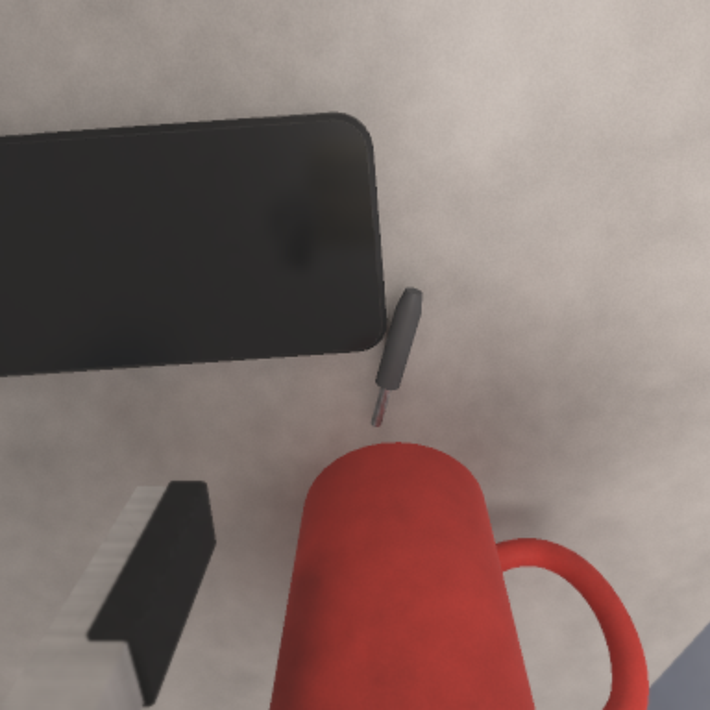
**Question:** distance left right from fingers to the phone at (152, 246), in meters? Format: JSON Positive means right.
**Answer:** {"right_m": -0.093}

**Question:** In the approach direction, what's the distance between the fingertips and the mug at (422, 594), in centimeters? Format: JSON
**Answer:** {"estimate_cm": 2.6}

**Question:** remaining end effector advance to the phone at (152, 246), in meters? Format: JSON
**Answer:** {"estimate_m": 0.086}

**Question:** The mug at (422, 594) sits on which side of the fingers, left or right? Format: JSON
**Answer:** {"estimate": "left"}

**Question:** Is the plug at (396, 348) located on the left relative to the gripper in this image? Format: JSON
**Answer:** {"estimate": true}

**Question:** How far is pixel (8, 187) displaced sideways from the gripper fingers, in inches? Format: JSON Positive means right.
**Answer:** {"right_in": -5.2}

